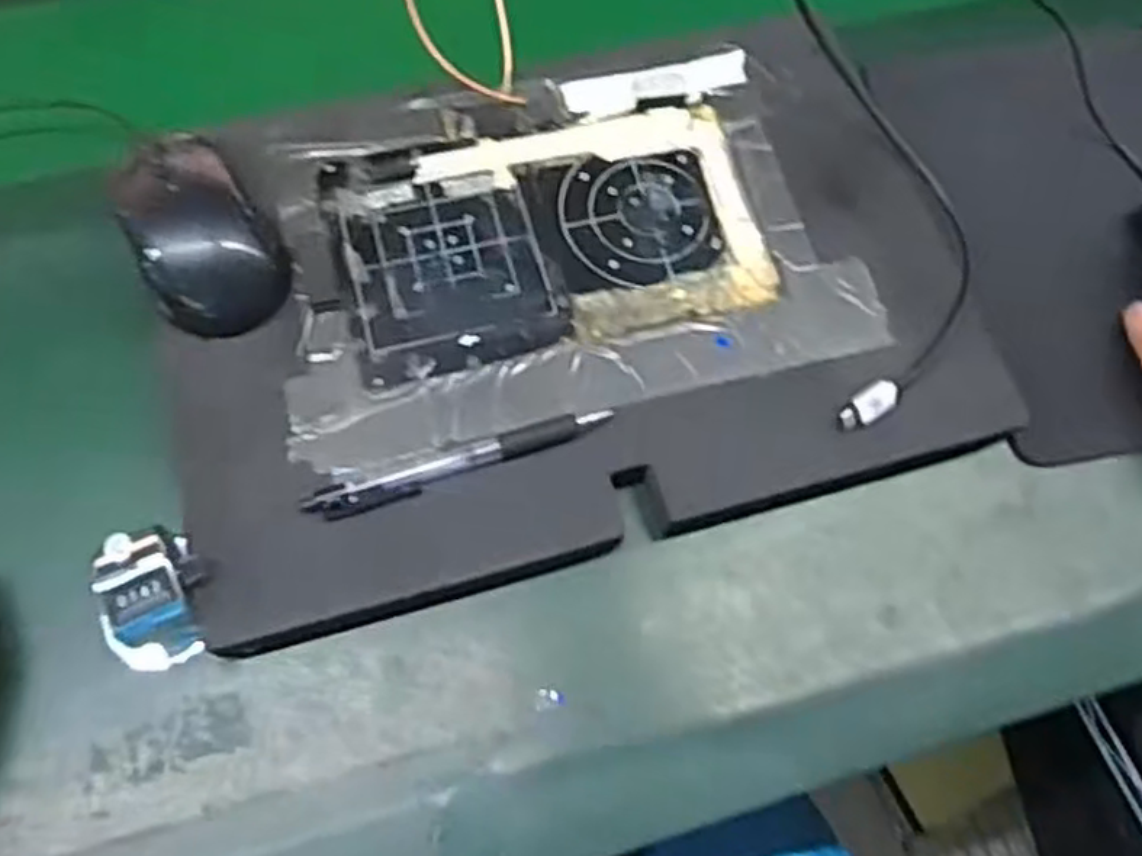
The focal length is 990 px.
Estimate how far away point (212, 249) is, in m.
0.471
